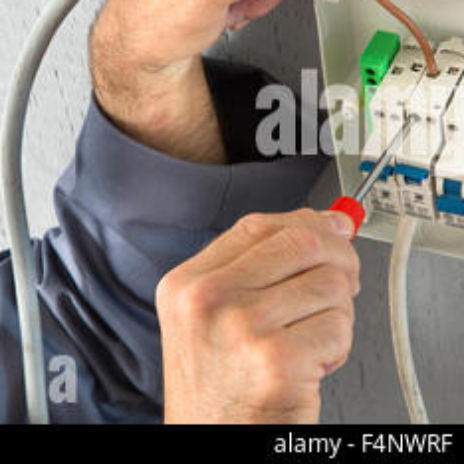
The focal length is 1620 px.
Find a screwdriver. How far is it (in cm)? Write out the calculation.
Position in the image: (369, 181)
Edge pixels: (348, 215), (413, 116)
Span in the image = sqrt((413 - 348)^2 + (215 - 116)^2) = 118 px
Actual span ≈ 5.5 cm
Depth = focal length * actual span / span in the image = 1620 * 5.5 / 118 = 75.5 cm
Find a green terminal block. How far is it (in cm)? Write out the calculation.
Position in the image: (377, 62)
Edge pixels: (367, 119), (387, 32)
Span in the image = sqrt((387 - 367)^2 + (119 - 32)^2) = 89 px
Actual span ≈ 4.3 cm
Depth = focal length * actual span / span in the image = 1620 * 4.3 / 89 = 78.3 cm
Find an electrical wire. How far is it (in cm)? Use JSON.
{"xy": [20, 110], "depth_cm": 77.0}
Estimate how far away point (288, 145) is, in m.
0.858
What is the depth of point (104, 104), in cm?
84.0
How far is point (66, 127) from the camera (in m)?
0.961
